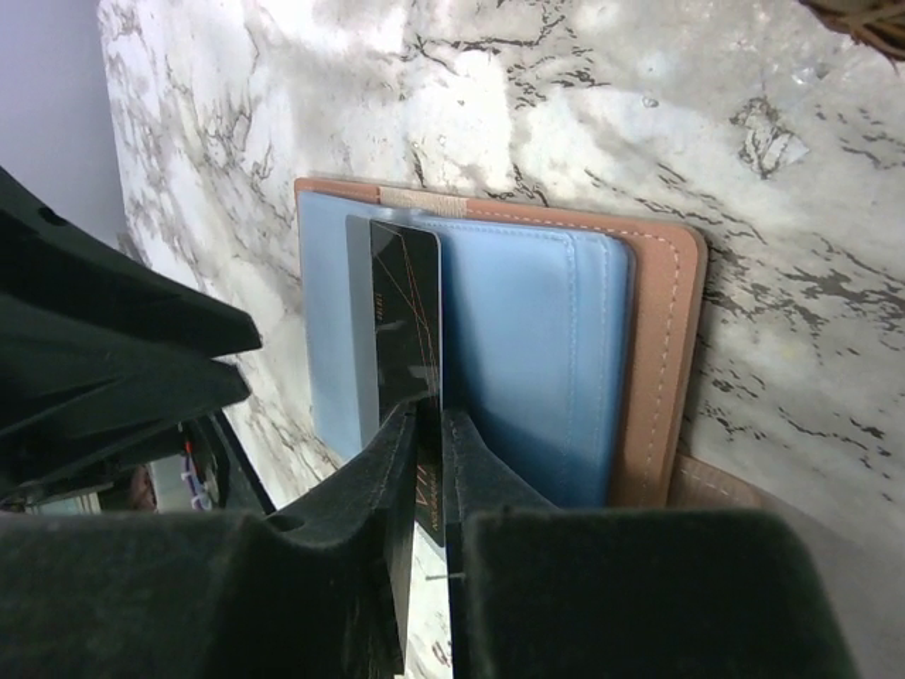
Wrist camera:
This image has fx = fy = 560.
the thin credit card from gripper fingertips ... 44 millimeters
